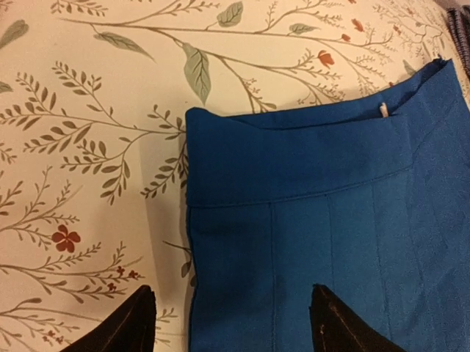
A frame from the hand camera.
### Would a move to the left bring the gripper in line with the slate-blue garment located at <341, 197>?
Nope

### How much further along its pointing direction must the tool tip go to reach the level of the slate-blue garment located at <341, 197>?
2 in from the fingertips.

